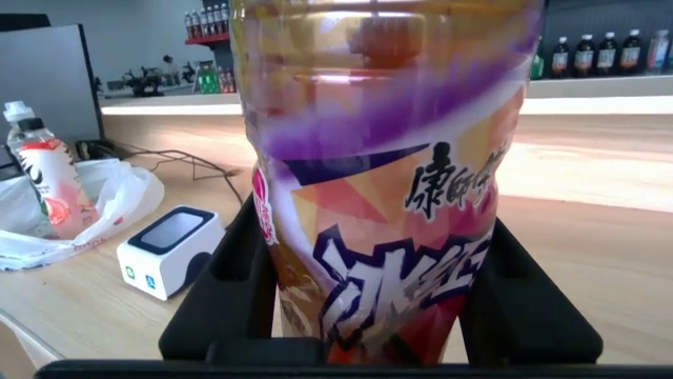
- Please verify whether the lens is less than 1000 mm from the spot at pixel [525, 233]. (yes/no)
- Yes
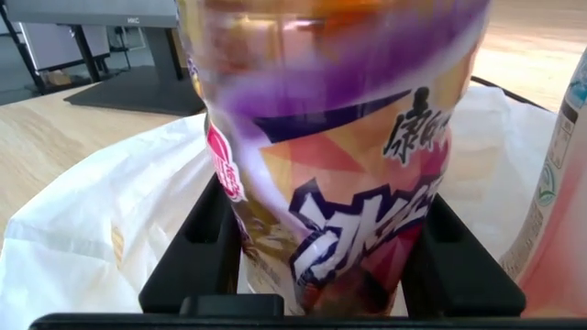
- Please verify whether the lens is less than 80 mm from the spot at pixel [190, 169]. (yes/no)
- No
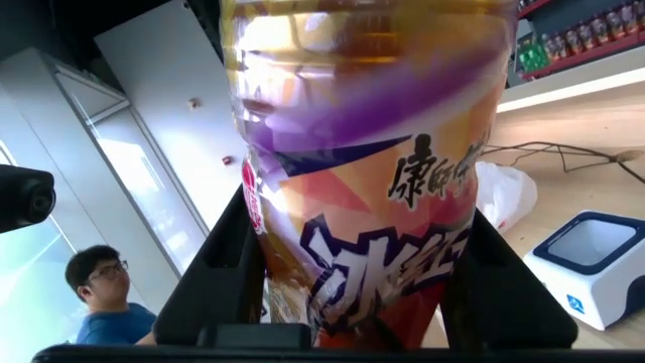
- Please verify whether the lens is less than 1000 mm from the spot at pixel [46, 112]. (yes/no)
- No
